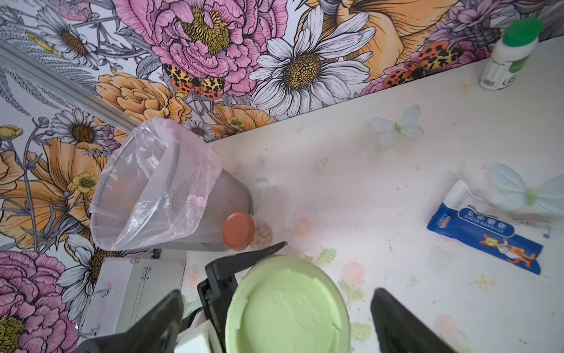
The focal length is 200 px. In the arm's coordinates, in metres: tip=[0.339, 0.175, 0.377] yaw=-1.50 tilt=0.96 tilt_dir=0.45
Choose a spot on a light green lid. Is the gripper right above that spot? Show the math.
Light green lid: at (289, 309)
Where the gripper would land: (308, 291)
Gap right in the image: about -0.013 m
Gap up in the image: about -0.010 m
Image right, in the arm's axes = (cos(yaw), sin(yaw)) = (cos(-1.50), sin(-1.50)) = (0.071, -0.997)
Image up, in the arm's axes = (-sin(yaw), cos(yaw)) = (0.997, 0.071)
Move = gap right * image right + gap up * image up = -0.013 * (0.071, -0.997) + (-0.010) * (0.997, 0.071) = (-0.011, 0.012) m
Target = tip + move = (0.339, 0.175) + (-0.011, 0.012) = (0.328, 0.187) m
Length of the move = sqrt((-0.011)^2 + 0.012^2) = 0.016 m
Lined up (within 0.02 m)? 0.016 < 0.02, so yes
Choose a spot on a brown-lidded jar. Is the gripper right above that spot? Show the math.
Brown-lidded jar: at (237, 231)
Where the gripper would land: (308, 291)
Gap right in the image: about -0.239 m
Gap up in the image: about 0.092 m
Image right, in the arm's axes = (cos(yaw), sin(yaw)) = (cos(-1.50), sin(-1.50)) = (0.071, -0.997)
Image up, in the arm's axes = (-sin(yaw), cos(yaw)) = (0.997, 0.071)
Move = gap right * image right + gap up * image up = -0.239 * (0.071, -0.997) + 0.092 * (0.997, 0.071) = (0.075, 0.245) m
Target = tip + move = (0.339, 0.175) + (0.075, 0.245) = (0.414, 0.420) m
Length of the move = sqrt(0.075^2 + 0.245^2) = 0.256 m
Lined up (within 0.02 m)? 0.256 >= 0.02, so no
